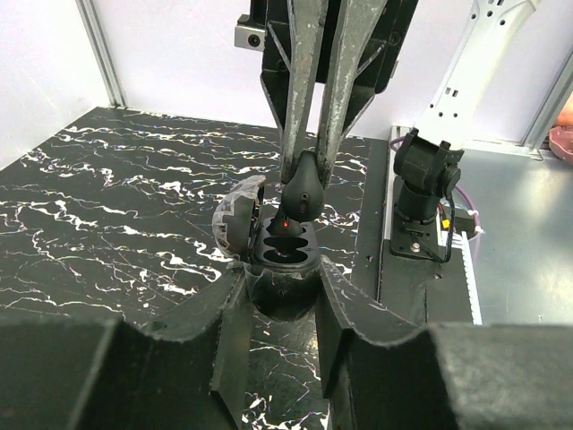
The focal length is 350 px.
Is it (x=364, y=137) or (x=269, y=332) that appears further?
(x=364, y=137)

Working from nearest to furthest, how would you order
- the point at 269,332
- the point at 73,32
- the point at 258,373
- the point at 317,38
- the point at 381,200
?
the point at 317,38
the point at 258,373
the point at 269,332
the point at 381,200
the point at 73,32

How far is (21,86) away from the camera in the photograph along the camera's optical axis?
69.7cm

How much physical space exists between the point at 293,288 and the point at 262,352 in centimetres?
33.6

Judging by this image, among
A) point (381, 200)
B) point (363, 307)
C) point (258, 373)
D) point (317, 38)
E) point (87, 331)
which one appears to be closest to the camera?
point (87, 331)

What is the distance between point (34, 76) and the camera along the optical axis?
720 mm

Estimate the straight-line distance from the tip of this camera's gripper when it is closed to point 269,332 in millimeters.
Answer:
309

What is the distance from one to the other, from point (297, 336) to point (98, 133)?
26.35 inches

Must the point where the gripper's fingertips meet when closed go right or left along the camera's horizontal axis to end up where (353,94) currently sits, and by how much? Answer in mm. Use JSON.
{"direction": "right", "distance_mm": 31}

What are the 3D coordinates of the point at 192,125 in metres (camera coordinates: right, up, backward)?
(-0.223, 0.218, -0.821)

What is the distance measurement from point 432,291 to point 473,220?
0.175 metres

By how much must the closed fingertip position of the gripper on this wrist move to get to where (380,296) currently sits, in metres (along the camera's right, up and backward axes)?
(0.128, -0.087, -0.327)

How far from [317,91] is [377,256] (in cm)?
42.1

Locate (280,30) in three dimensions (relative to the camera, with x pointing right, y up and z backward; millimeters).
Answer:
(-3, 79, -146)

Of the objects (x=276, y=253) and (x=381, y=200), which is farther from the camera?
(x=381, y=200)

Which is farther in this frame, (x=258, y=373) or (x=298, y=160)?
(x=258, y=373)

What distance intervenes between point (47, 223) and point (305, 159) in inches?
24.20

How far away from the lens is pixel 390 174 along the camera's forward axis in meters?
0.678

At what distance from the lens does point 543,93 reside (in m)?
0.707

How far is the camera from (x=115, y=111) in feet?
2.867

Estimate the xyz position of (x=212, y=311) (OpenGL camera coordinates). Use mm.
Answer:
(-19, -23, -86)

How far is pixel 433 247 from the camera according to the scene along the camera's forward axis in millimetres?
527

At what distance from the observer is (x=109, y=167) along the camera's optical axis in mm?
691

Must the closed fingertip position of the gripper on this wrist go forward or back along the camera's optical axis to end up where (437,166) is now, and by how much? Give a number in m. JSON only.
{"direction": "forward", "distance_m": 0.319}

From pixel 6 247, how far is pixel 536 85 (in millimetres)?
1005

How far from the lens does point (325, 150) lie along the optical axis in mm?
110

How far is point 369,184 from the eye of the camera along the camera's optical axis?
26.03 inches
